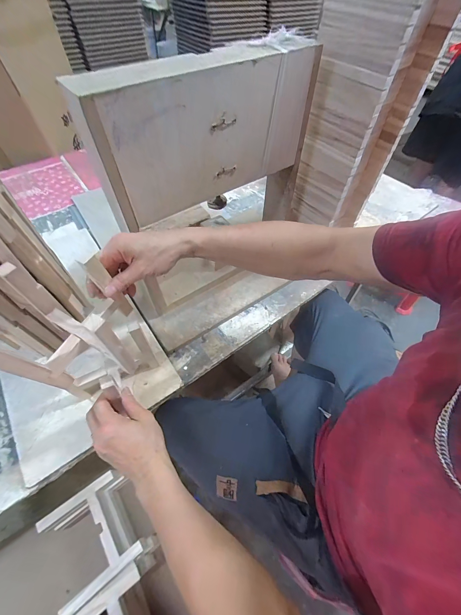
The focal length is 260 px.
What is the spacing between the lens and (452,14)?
0.393 m

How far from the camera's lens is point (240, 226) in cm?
39.4

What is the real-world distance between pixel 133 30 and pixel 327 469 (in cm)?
221.5

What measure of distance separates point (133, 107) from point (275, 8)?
1.979 meters

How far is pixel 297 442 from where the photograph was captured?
47.8cm

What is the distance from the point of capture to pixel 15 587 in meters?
0.491

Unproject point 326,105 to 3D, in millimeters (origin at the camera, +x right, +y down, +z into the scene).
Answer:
(178, -376, 480)

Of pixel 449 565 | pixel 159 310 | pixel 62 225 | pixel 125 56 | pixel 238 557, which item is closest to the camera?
pixel 449 565

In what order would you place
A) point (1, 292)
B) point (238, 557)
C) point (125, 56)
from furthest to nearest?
point (125, 56) > point (1, 292) > point (238, 557)

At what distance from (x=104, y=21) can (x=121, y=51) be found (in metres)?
0.139

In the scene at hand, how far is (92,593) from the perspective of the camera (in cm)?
43.6

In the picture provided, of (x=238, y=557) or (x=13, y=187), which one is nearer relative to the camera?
(x=238, y=557)

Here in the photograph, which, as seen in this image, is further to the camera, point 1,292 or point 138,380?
point 138,380

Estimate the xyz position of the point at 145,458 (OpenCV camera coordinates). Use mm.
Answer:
(-115, 205, 350)

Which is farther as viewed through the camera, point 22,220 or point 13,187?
point 13,187

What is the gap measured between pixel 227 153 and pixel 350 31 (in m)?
0.252

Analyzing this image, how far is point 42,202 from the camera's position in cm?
85.0

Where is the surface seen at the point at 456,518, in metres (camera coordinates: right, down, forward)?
(0.132, 0.123, 0.150)

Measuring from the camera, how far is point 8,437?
470mm

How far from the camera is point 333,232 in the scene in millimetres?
382

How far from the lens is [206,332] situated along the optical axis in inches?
23.78

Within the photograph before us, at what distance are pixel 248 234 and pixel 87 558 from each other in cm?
73.7

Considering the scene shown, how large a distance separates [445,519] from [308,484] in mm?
319
